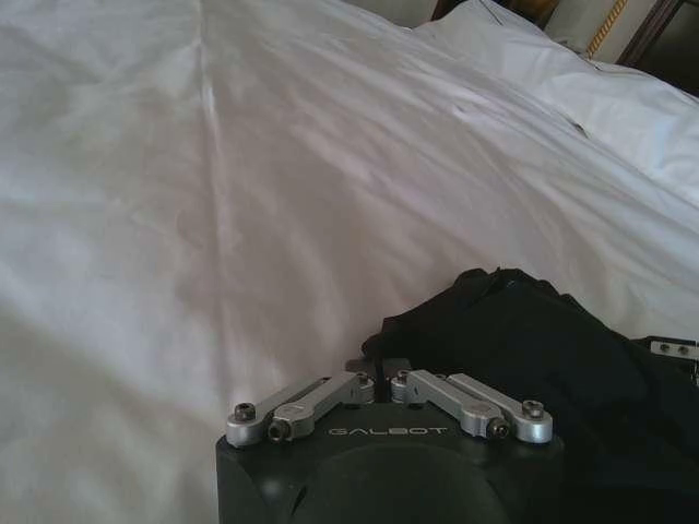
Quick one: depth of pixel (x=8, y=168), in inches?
9.1 in
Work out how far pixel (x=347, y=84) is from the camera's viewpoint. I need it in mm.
567 mm
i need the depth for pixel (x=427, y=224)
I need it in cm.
34.8 cm
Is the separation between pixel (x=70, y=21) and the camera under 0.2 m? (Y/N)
N
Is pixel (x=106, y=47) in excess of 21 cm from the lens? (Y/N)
Y
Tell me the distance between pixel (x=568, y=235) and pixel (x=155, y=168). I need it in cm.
38.8 cm
